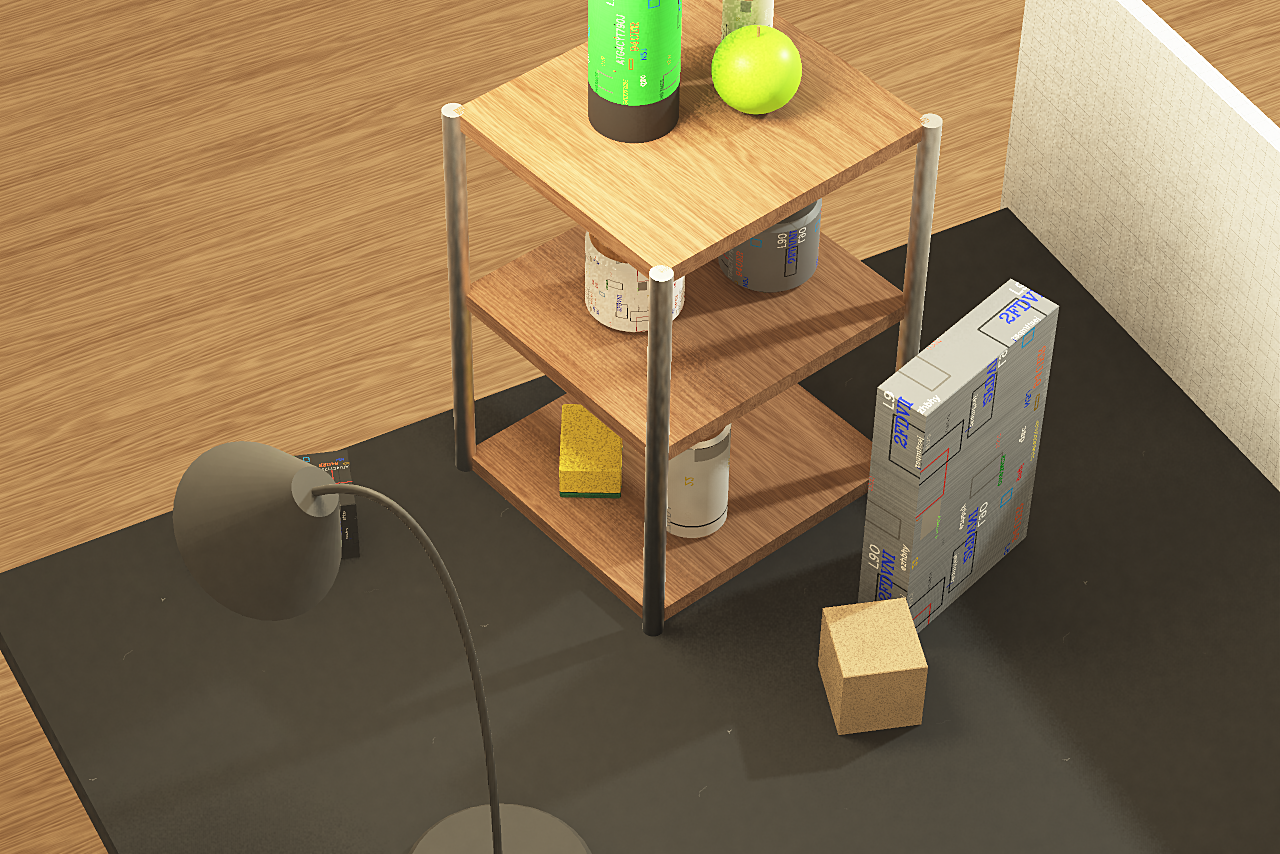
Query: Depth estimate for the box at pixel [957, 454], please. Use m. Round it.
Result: roughly 2.6 m
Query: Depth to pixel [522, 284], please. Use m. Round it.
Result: roughly 2.8 m
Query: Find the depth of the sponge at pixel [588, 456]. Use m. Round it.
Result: roughly 2.8 m
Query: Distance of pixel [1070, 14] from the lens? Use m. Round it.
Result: roughly 2.9 m
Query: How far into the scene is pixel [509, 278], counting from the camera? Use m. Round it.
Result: roughly 2.8 m
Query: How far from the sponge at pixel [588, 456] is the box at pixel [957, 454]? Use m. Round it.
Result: roughly 0.4 m
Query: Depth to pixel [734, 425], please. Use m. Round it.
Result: roughly 2.9 m
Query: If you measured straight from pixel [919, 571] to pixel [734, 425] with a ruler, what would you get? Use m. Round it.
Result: roughly 0.3 m
